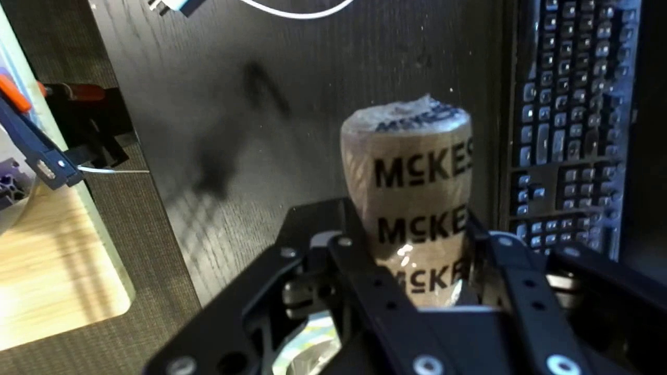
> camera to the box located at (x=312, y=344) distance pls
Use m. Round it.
It's about 0.35 meters away.
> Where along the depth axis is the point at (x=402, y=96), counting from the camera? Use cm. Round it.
The point at (x=402, y=96) sits about 43 centimeters away.
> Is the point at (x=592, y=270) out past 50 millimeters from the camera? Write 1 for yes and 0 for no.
1
